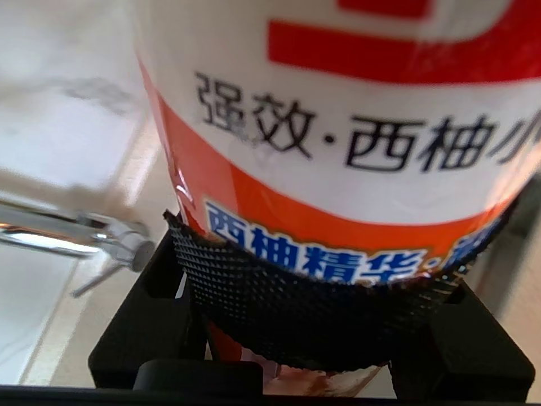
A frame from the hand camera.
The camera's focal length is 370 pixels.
Is it more than 2.6cm from the camera to the spot at <183, 378>? Write 1 for yes and 0 for no.
Answer: 1
Estimate depth: the spot at <17, 101>. I need it in cm. Just the number.
Answer: 41.1
Would you say the spot at <218, 253> sits under 20cm away from the camera? Write 1 for yes and 0 for no.
Answer: 1
i need the depth for the spot at <67, 146>
I need it in cm. Just the number.
Answer: 46.9
In terms of distance from the camera, does the spot at <119, 331> exceed the spot at <38, 349>? Write 1 for yes and 0 for no.
Answer: 0
Roughly how far is the spot at <67, 146> from the spot at <38, 349> in the actual scene in cm? Just the number.
Answer: 30.6
What distance is there between the spot at <183, 378> and the spot at <218, 253> in cm? Just the number.
Answer: 2.3
